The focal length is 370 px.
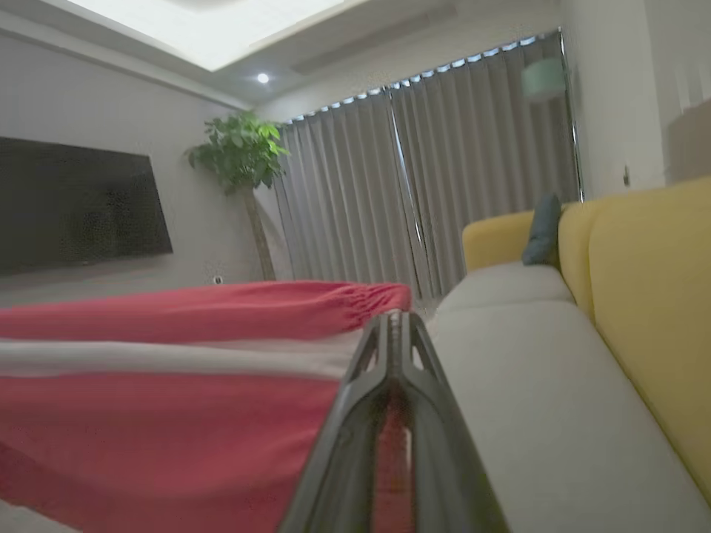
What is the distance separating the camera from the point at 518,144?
3.17 metres

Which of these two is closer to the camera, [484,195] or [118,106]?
[118,106]

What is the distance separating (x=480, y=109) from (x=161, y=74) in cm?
262.0

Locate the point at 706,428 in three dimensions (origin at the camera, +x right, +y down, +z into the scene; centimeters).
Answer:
(41.6, 19.0, 36.9)

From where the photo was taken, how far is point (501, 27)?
10.258 feet

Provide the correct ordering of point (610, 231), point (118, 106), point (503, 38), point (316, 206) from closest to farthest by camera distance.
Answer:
point (610, 231), point (118, 106), point (503, 38), point (316, 206)

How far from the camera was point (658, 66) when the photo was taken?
1195mm

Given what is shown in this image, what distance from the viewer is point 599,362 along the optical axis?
2.226ft

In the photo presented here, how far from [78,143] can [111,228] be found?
1.818 feet

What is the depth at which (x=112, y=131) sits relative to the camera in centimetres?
267.4

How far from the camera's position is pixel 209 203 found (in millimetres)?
3331

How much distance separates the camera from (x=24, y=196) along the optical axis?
6.894ft

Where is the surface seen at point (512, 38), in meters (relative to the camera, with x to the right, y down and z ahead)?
(1.335, -1.940, 3.097)

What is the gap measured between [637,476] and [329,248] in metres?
3.76

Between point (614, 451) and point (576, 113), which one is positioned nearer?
point (614, 451)

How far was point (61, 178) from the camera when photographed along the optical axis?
2283 millimetres

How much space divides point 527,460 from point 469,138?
10.947 feet

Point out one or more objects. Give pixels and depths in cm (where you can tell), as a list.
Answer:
- dark cushion (543, 229): 195.1 cm
- garment (140, 414)
